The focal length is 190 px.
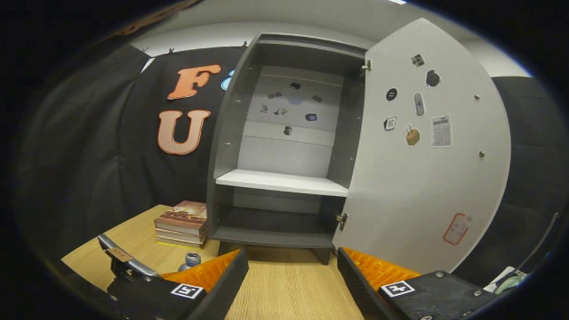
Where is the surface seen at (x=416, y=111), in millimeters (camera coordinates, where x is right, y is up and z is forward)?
(230, 105, 264)

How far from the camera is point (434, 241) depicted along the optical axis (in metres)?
0.175

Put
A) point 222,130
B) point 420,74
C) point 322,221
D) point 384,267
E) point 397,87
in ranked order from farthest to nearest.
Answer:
point 322,221
point 222,130
point 397,87
point 420,74
point 384,267

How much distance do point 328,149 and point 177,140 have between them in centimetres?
82.3

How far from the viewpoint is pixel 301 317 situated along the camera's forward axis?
300 millimetres

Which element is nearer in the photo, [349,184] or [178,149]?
[349,184]

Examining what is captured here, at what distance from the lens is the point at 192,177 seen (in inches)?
37.73

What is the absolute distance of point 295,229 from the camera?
66.4 centimetres

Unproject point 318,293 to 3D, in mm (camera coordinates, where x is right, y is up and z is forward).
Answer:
(94, -416, 390)

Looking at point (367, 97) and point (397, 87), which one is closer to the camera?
point (397, 87)

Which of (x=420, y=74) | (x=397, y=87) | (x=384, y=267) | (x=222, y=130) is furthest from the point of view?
(x=222, y=130)

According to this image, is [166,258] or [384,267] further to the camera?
[166,258]

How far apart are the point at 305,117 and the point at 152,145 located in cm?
90.1

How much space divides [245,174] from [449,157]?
1.922 feet

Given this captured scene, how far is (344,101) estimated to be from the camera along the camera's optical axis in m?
0.719

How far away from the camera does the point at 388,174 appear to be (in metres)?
0.334

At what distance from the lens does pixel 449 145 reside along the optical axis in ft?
0.603

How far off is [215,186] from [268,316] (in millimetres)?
430

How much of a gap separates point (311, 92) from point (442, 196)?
0.737 meters

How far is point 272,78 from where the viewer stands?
784 millimetres

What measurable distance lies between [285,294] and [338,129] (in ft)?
2.317

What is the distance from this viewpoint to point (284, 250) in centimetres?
61.4

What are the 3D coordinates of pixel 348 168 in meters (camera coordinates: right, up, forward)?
(0.204, -0.027, 0.569)
